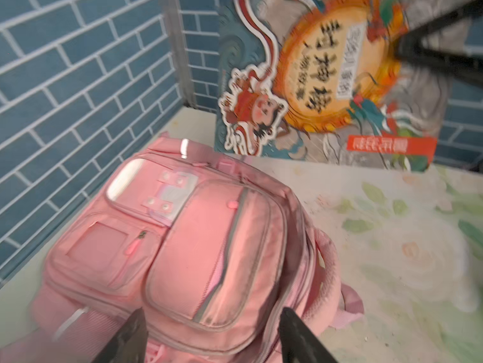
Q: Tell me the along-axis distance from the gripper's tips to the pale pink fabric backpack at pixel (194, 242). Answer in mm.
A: around 200 mm
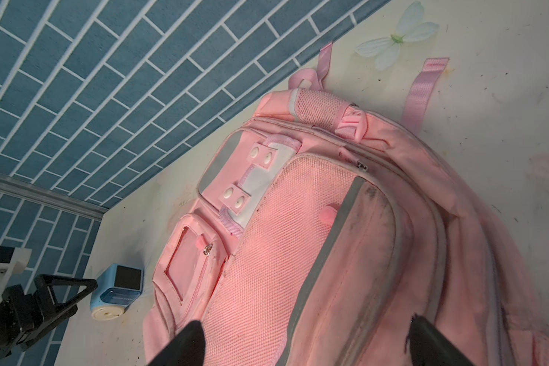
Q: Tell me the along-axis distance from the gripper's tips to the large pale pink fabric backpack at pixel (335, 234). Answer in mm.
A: around 92 mm
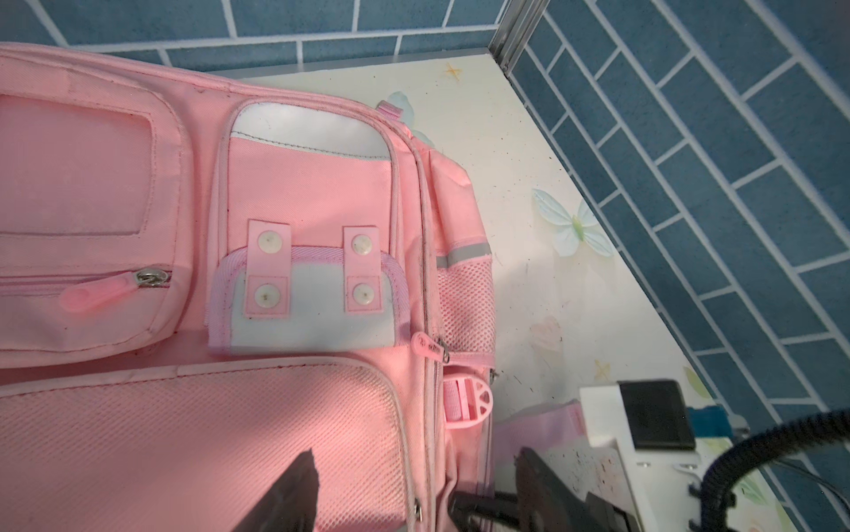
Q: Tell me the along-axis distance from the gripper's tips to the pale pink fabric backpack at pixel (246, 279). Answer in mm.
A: around 90 mm
